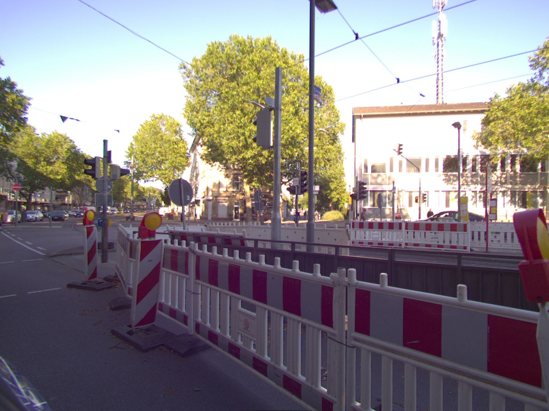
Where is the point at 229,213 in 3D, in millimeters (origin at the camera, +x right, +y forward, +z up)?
(-7106, 53920, -1292)

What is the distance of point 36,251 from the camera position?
12.5 m

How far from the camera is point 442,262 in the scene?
34.9 feet

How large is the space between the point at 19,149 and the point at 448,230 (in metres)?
76.2

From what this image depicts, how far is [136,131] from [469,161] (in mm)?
57786

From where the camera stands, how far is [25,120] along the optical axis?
3860 cm

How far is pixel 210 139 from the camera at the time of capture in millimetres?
38345

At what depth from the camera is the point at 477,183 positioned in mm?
35537

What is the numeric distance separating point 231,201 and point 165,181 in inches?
582

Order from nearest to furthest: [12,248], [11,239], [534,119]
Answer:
[12,248]
[11,239]
[534,119]

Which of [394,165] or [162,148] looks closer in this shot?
[394,165]

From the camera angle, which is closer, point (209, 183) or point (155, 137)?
point (209, 183)

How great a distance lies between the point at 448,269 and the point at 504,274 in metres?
1.22

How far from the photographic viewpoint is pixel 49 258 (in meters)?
10.6

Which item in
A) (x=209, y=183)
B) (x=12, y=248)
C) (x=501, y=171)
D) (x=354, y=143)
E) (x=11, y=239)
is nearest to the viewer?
(x=12, y=248)

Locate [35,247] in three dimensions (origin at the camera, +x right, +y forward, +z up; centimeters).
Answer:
(-982, 1432, -166)

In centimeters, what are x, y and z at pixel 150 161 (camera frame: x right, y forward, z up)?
(-2112, 5911, 734)

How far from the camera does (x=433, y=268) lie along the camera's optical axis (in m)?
8.98

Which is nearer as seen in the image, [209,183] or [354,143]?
[354,143]

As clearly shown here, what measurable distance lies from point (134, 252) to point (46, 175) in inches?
2805

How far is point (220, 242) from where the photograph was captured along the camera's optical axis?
5827 millimetres

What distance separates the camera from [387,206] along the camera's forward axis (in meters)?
37.7

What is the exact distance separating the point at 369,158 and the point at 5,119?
38.8 metres
